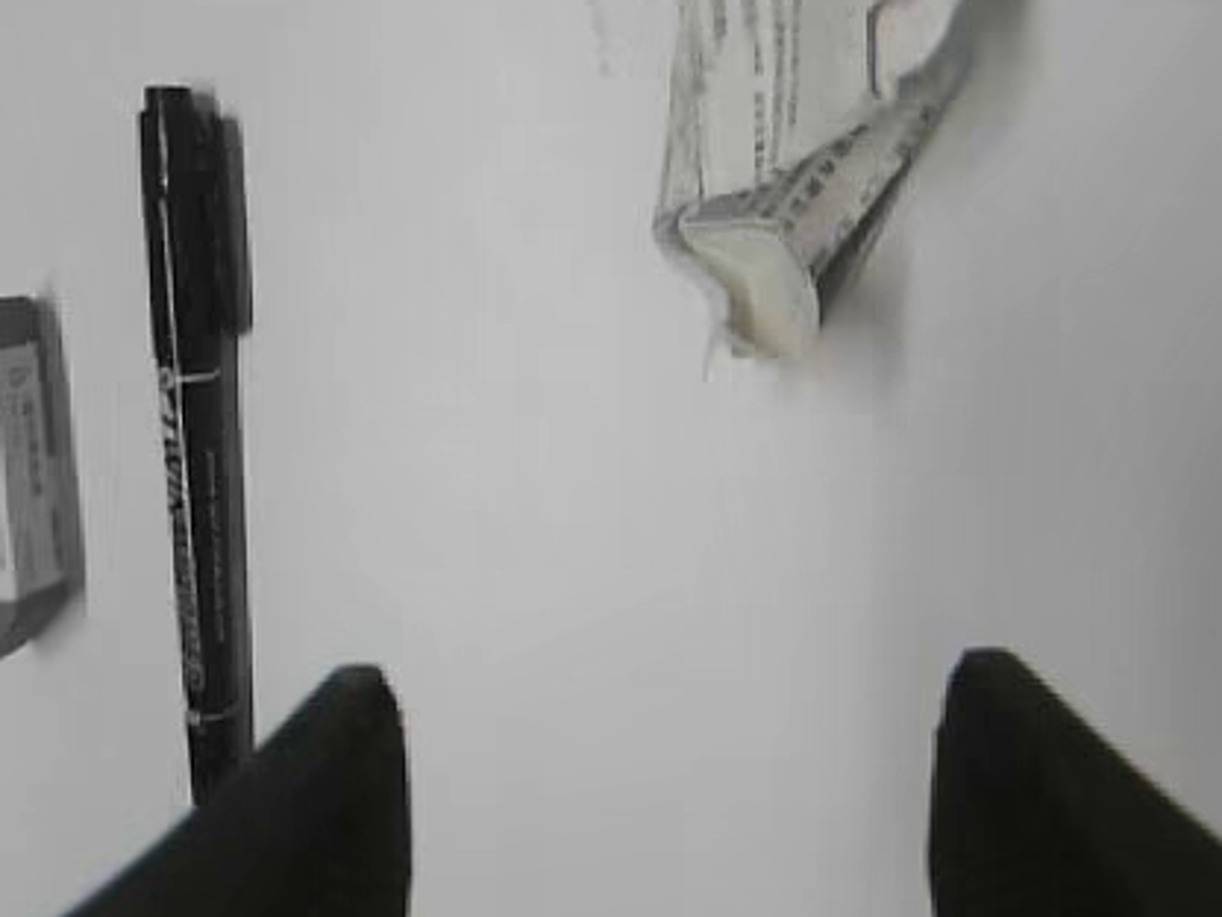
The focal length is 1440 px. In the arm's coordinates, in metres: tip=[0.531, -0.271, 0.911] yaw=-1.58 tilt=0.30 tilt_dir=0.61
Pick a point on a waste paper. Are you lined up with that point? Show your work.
Waste paper: at (818, 113)
Spot straight below the gripper: (793, 479)
Error right in the image ≈ 0.004 m
Error up in the image ≈ 0.060 m
Image right, in the arm's axes = (cos(yaw), sin(yaw)) = (cos(-1.58), sin(-1.58)) = (-0.009, -1.000)
Image up, in the arm's axes = (-sin(yaw), cos(yaw)) = (1.000, -0.009)
Move = error right × image right + error up × image up = 0.004 × (-0.009, -1.000) + 0.060 × (1.000, -0.009) = (0.060, -0.005) m
Target = tip + move = (0.531, -0.271) + (0.060, -0.005) = (0.591, -0.276) m
Length of the move = √(0.060² + (-0.005)²) = 0.060 m
Lined up (within 0.02 m)? 0.060 ≥ 0.02, so no
